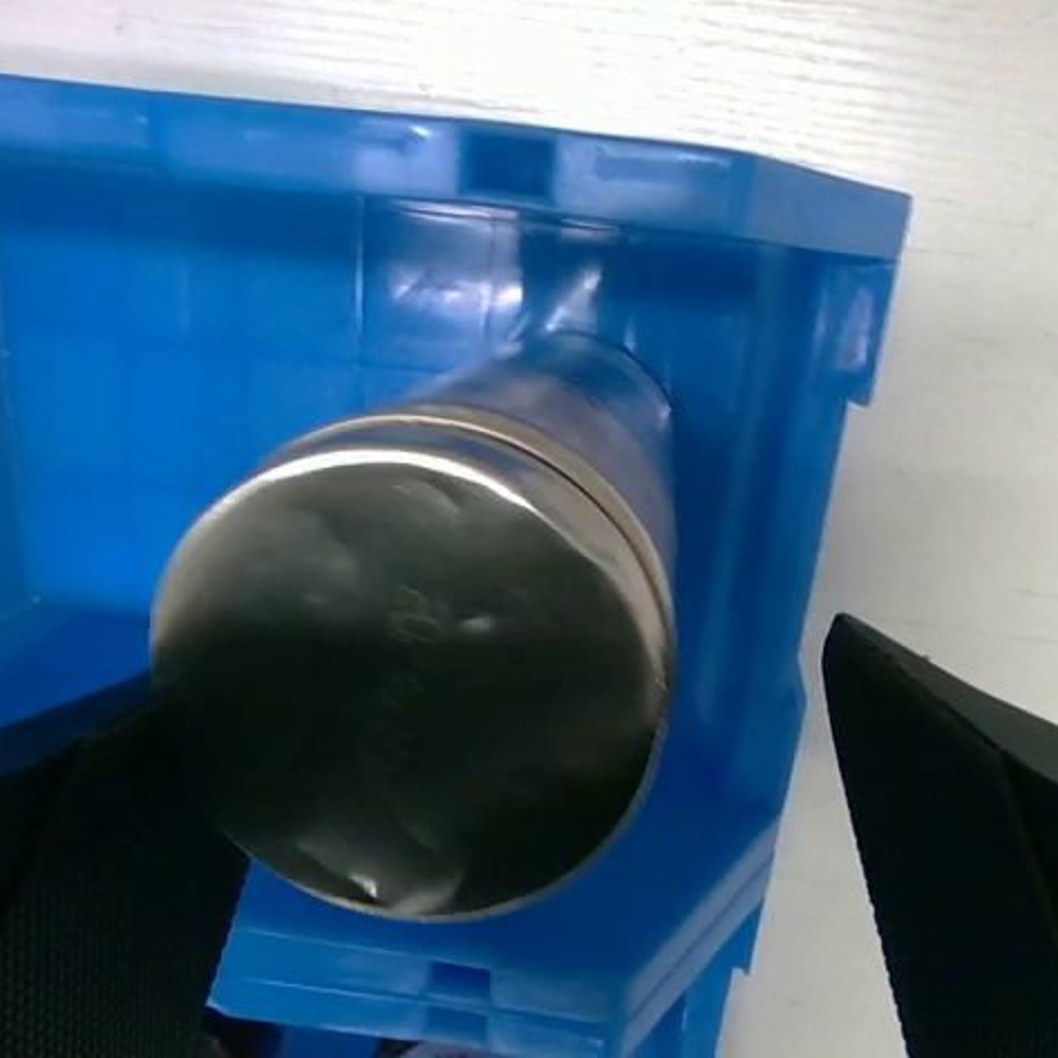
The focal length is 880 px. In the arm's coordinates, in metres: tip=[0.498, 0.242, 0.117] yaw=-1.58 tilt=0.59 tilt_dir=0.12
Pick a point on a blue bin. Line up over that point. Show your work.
Blue bin: pixel (142, 287)
Where the gripper would land: (560, 632)
Offset right in the image ≈ -0.127 m
Offset up in the image ≈ 0.054 m
Image right, in the arm's axes = (cos(yaw), sin(yaw)) = (cos(-1.58), sin(-1.58)) = (-0.009, -1.000)
Image up, in the arm's axes = (-sin(yaw), cos(yaw)) = (1.000, -0.009)
Move = offset right × image right + offset up × image up = -0.127 × (-0.009, -1.000) + 0.054 × (1.000, -0.009) = (0.055, 0.127) m
New position = tip + move = (0.498, 0.242) + (0.055, 0.127) = (0.553, 0.369) m
Length of the move = √(0.055² + 0.127²) = 0.138 m
Already lined up (within 0.02 m)? 0.138 ≥ 0.02, so no
